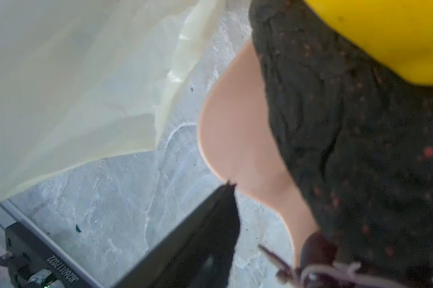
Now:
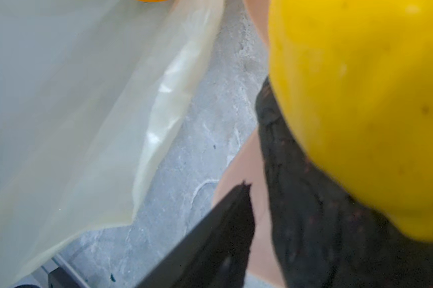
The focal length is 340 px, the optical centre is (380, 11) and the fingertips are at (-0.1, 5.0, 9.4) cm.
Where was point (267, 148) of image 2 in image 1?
[264, 42]
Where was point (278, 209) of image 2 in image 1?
[276, 93]
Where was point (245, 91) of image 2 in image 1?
[226, 31]
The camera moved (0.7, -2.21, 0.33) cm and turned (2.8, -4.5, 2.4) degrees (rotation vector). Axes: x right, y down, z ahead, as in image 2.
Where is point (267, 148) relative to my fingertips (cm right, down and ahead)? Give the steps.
Same point in image 1: (264, 42)
Lens distortion: small, but non-square pixels can throw off triangulation
Estimated depth ≈ 9.5 cm
Right of the camera ≈ -3.1 cm
Down from the camera ≈ 3.6 cm
Offset = (right, down, depth) - fingertips = (-3.1, 3.6, 9.5) - (-0.1, 5.0, 9.4) = (-3.0, -1.4, 0.1) cm
Between the fingers? maybe
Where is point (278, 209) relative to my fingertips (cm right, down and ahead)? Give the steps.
Same point in image 1: (276, 93)
Lens distortion: small
Without the rotation = (276, 93) rotated by (-2.8, 4.5, -2.4) degrees = (307, 113)
Shift in y = 113 - 209 = -96 px
Pixels from centre = 113 - 11 = 102 px
Depth = (focal length * move down - pixels from centre * move ahead) / shift = (340 * (-2.21) - 102 * 0.33) / (-96) = (-751.4 - 33.66) / (-96) = -785.06 / (-96) = 8.2 cm
Right of the camera ≈ -2.4 cm
Down from the camera ≈ 4.5 cm
Offset = (right, down, depth) - fingertips = (-2.4, 4.5, 8.2) - (-0.1, 5.0, 9.4) = (-2.3, -0.5, -1.2) cm
Between the fingers? maybe
